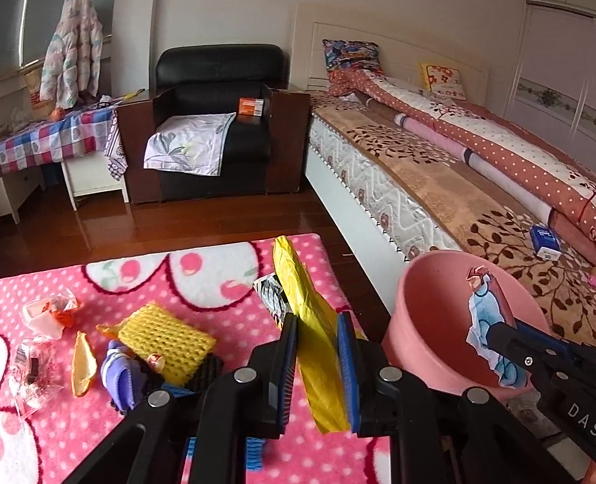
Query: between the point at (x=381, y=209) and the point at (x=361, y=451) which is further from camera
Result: the point at (x=381, y=209)
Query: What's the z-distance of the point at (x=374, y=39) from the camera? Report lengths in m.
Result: 1.58 meters
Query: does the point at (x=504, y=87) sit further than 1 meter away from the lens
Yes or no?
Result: yes
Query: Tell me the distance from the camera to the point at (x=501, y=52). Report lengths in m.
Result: 1.76 meters
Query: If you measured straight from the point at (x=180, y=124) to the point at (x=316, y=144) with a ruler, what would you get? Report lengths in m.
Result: 0.70 meters
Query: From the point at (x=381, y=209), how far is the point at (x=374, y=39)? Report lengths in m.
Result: 1.56 meters
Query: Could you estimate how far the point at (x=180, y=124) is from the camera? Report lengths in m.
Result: 1.27 meters
